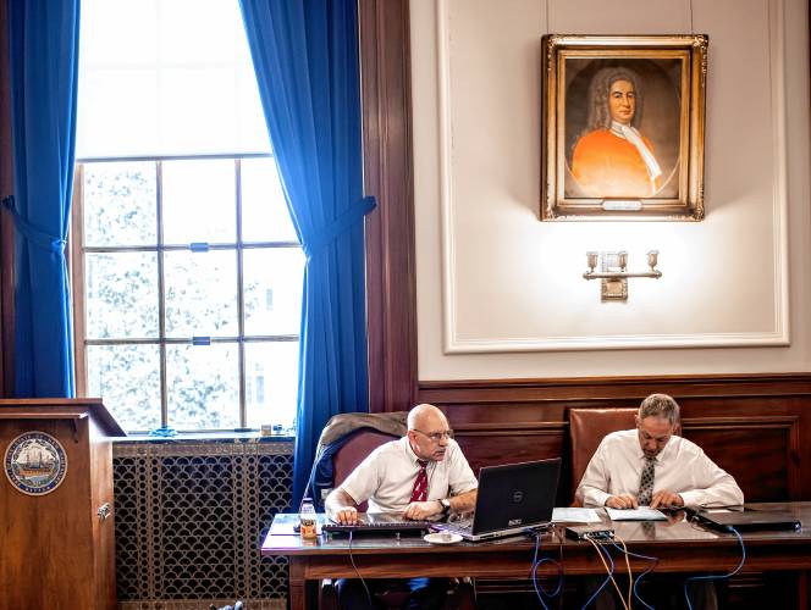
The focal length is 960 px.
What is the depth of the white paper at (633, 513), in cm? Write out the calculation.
Edge pixels: (606, 513), (664, 513)
True span ~ 23.5 cm
Span in pixels = 664 - 606 = 58 px
Depth = focal length * true span / span in pixels = 960 * 23.5 / 58 = 389.0 cm
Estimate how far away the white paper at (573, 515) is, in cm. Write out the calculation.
Edge pixels: (551, 518), (601, 518)
True span ~ 19.9 cm
Span in pixels = 601 - 551 = 50 px
Depth = focal length * true span / span in pixels = 960 * 19.9 / 50 = 382.1 cm
